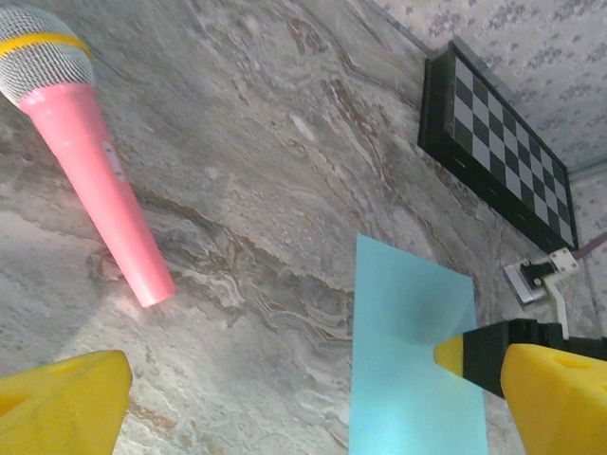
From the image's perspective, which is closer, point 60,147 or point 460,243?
point 60,147

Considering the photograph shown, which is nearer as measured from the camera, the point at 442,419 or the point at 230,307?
the point at 230,307

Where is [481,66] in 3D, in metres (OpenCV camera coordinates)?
(0.291, -0.271, 0.620)

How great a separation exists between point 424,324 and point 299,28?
0.34 meters

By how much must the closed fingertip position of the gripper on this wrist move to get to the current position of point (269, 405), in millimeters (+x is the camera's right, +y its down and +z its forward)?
(-28, 90, 169)

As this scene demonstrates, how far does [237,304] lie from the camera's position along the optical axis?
0.884 ft

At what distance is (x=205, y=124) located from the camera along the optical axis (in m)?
0.30

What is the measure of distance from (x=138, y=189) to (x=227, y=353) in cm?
12.7

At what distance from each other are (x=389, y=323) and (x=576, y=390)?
296mm

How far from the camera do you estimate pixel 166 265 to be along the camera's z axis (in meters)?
0.23

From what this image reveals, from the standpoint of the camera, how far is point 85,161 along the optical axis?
0.675 ft

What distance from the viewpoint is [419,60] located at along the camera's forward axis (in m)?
0.55

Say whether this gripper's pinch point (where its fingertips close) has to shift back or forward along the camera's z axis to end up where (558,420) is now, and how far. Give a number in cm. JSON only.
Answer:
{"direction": "back", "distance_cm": 1.9}

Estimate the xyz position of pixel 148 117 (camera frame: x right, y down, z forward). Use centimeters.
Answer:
(-11.6, -8.1, 26.9)

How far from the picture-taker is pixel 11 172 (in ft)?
0.69

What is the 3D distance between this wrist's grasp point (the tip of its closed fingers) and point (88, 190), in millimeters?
179

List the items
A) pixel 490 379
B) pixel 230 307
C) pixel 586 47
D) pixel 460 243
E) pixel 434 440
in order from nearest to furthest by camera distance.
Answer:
pixel 230 307 → pixel 490 379 → pixel 434 440 → pixel 460 243 → pixel 586 47

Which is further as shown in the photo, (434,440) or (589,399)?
(434,440)

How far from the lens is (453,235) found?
1.536ft

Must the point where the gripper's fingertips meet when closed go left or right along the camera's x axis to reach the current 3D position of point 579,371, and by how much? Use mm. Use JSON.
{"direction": "right", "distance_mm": 53}

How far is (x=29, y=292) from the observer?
19.9 centimetres

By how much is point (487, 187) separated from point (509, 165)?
2.26 inches

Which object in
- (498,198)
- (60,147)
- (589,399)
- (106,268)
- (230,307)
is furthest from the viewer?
(498,198)

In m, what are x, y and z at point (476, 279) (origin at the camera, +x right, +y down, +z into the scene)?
(0.214, 0.065, 0.471)

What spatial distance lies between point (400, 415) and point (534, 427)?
281mm

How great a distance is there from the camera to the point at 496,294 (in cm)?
49.0

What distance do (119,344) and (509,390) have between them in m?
0.21
